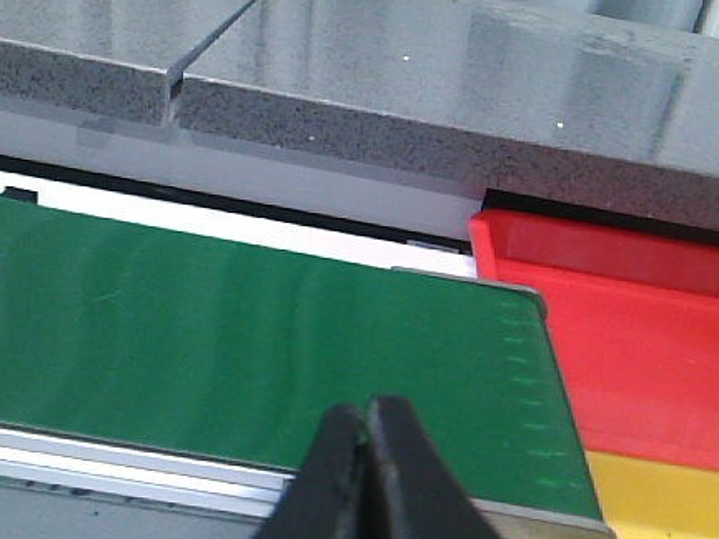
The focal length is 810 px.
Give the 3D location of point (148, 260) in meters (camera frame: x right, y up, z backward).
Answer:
(-0.093, 0.004, -0.360)

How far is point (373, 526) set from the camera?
93 mm

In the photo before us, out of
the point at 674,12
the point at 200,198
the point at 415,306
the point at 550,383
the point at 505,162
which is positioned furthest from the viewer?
the point at 674,12

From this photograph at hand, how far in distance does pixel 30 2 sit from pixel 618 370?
0.488m

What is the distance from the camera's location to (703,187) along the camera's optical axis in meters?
0.523

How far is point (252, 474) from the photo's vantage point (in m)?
0.262

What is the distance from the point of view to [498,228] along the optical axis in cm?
55.6

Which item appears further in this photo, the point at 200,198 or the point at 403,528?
the point at 200,198

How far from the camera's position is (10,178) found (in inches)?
21.62

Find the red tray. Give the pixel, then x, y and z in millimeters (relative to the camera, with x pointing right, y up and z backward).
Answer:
(698, 345), at (210, -47, -508)

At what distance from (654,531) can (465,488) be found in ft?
0.442

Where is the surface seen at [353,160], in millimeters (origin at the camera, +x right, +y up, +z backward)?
(-4, 73, -539)

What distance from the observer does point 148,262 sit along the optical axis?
0.359 m

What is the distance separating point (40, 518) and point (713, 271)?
1.484ft

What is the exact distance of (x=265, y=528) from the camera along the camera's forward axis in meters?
0.083

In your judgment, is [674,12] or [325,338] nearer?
[325,338]

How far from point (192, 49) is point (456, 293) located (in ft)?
1.000

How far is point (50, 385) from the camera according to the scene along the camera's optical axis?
0.917 ft
